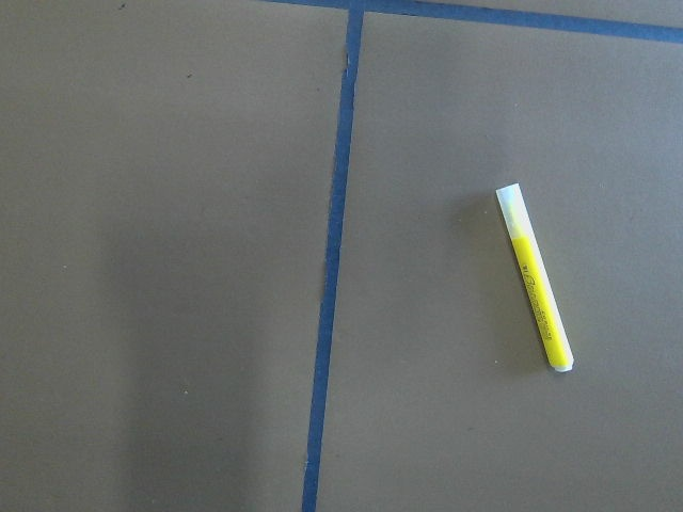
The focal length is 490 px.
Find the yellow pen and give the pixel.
(x=534, y=278)
